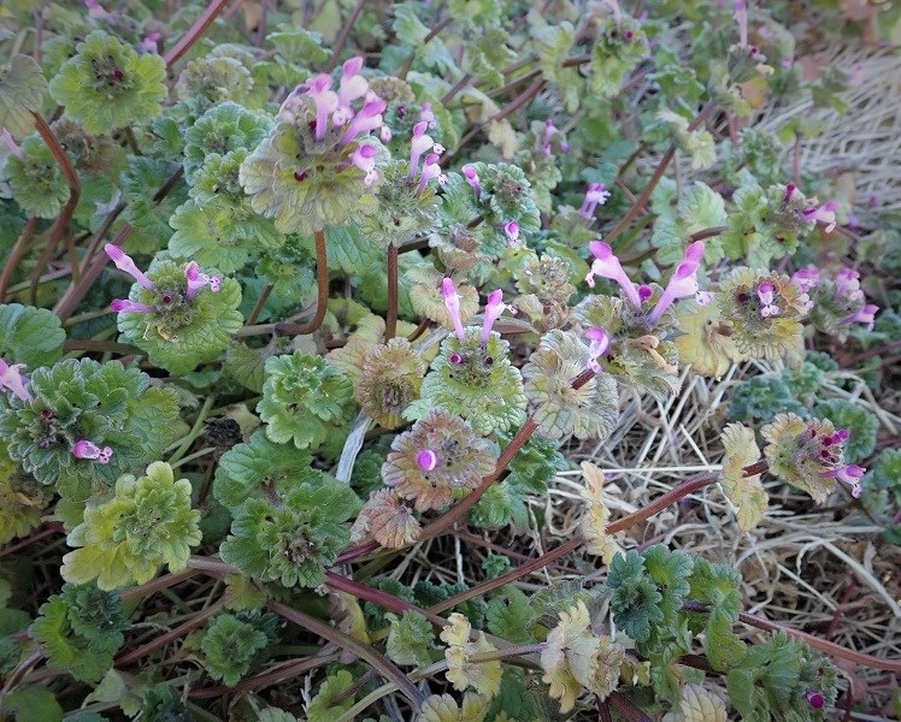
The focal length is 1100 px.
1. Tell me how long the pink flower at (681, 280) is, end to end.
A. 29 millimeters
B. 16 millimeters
B
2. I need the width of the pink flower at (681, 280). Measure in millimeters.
5 millimeters
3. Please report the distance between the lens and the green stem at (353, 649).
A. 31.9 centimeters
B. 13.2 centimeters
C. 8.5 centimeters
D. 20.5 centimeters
D
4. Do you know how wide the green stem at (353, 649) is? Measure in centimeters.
0.2 centimeters
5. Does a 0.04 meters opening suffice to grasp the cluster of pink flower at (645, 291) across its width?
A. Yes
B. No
A
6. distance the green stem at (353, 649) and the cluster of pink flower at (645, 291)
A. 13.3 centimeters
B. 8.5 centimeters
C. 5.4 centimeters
B
